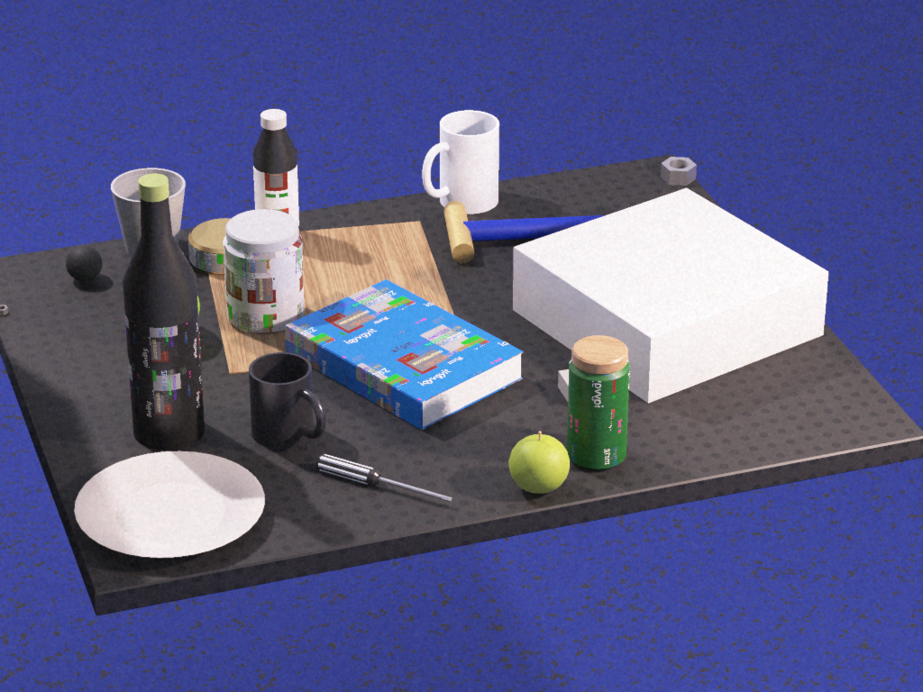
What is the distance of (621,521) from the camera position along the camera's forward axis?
3965mm

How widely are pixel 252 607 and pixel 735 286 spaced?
1099 mm

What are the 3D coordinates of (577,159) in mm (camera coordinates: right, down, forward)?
(216, -347, 4986)

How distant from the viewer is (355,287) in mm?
3127

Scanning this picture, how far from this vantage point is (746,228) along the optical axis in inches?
121.36

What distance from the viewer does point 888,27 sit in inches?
216.92

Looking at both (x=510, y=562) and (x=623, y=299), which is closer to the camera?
(x=623, y=299)

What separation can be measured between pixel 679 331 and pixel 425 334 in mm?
285

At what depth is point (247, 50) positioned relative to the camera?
5.403 meters

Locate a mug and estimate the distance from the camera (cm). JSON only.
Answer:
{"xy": [283, 401], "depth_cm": 280.2}

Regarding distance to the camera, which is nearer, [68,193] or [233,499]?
[233,499]

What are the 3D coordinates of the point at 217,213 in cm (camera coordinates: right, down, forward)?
(-43.8, -23.9, 480.1)

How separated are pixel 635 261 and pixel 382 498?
17.98 inches

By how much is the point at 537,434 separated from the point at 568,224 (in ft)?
1.722

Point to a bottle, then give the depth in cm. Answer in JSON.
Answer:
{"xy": [162, 330], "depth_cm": 275.5}

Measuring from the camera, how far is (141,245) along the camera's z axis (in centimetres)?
273.4

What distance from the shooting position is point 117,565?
2.649 meters

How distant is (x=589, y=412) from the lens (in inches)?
108.51

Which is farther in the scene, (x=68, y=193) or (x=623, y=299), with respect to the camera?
(x=68, y=193)
